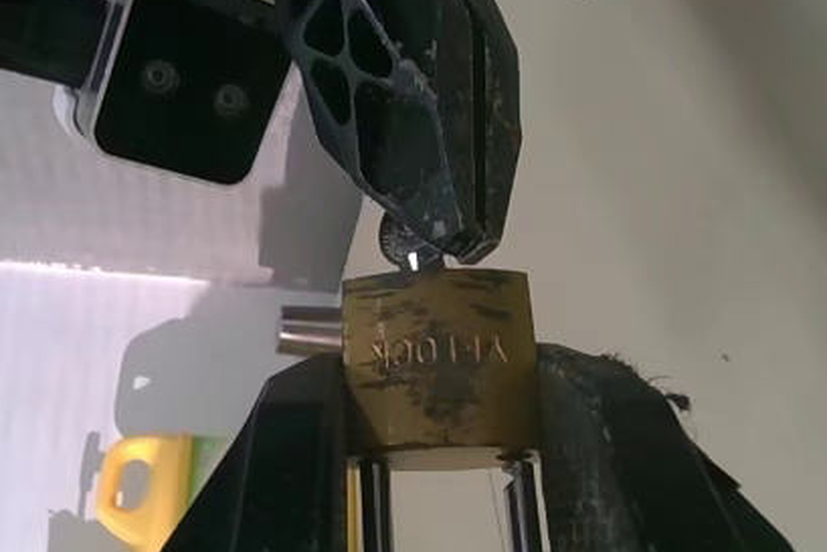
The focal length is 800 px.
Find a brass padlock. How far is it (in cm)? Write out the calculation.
Pixel: (441, 352)
Edge pixels: (347, 374), (535, 364)
Apparent size = sqrt((535 - 347)**2 + (374 - 364)**2) = 188 px
Physical size ~ 2.2 cm
Distance = focal length * physical size / apparent size = 800 * 2.2 / 188 = 9.4 cm
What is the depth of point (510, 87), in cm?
10.4
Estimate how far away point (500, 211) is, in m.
0.101
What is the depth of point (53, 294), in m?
0.792
